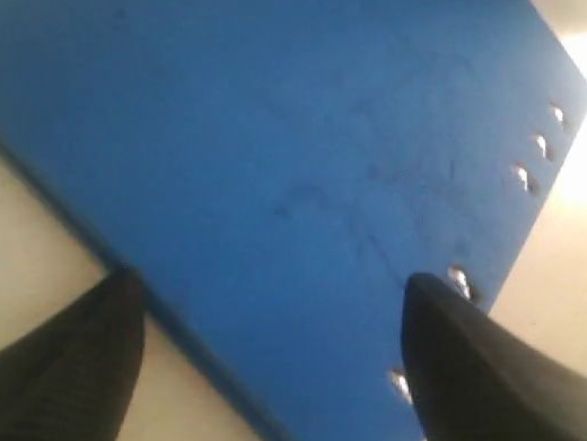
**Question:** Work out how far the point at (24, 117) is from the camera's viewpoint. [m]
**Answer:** around 0.127 meters

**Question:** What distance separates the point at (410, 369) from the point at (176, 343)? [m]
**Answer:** around 0.059 meters

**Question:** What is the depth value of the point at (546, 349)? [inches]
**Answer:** around 8.8 inches

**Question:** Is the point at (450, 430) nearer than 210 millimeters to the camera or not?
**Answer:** yes

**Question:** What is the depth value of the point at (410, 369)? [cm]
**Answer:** around 11.9 centimeters

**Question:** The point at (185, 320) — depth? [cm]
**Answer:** around 13.9 centimeters

